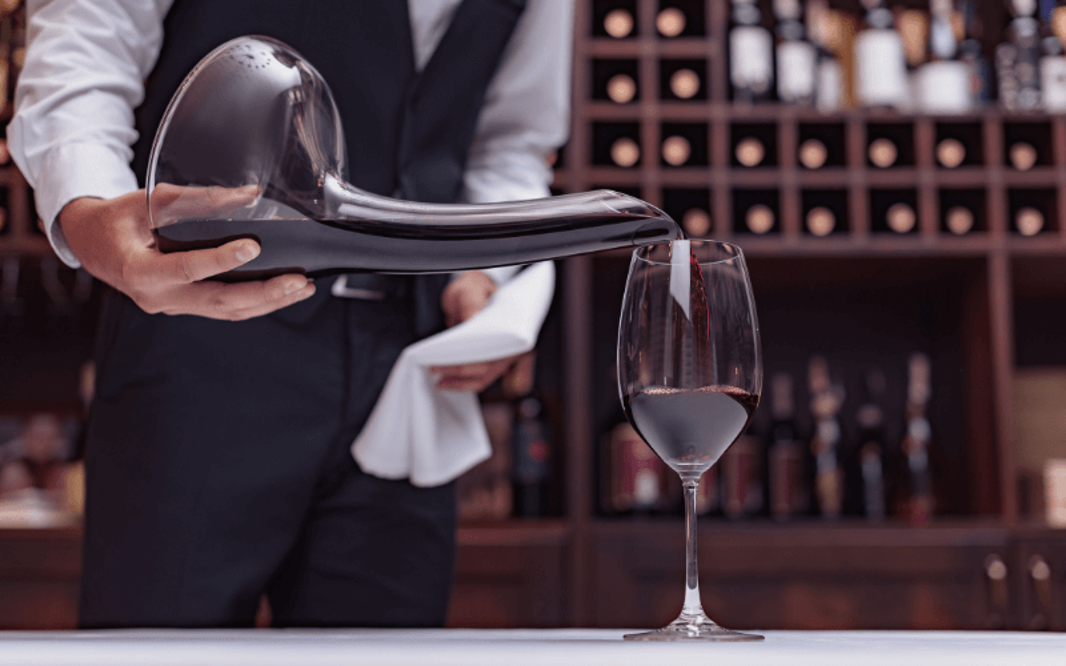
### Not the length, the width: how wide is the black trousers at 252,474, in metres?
0.322

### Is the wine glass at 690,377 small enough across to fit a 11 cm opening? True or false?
true

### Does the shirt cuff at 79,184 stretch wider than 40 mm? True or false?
true

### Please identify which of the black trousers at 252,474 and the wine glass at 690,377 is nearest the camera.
wine glass

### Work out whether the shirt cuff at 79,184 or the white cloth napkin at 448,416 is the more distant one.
white cloth napkin

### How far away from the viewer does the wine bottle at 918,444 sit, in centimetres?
252.4

